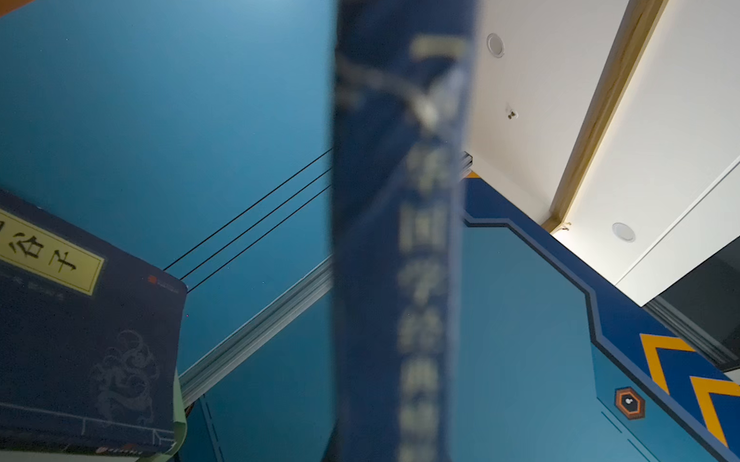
I'd like the distance from the camera to the yellow title label at x=20, y=240. I need it in feet. Format: JSON -> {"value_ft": 0.7}
How far from the camera would you say the surface at x=106, y=91 is? I need it in feet. Format: JSON -> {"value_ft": 1.1}
i need the depth for the surface at x=717, y=314
I need it in feet. Format: JSON -> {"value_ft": 7.5}
Work out which of the surface at x=701, y=108 and the surface at x=557, y=191 is closer to the camera. Format: JSON -> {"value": "surface at x=701, y=108"}
For this image, determine the depth of the surface at x=232, y=188. I need it in feet. Format: JSON -> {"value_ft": 1.7}
What's the depth of the surface at x=717, y=221 in this frame? I need it in feet. Format: JSON -> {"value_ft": 4.7}
Could you estimate how far the surface at x=630, y=218 is from the camera? I need it in feet. Format: JSON -> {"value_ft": 6.0}
How far from the surface at x=557, y=191 is the yellow title label at x=20, y=240? I need it in feet. Format: JSON -> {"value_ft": 8.2}
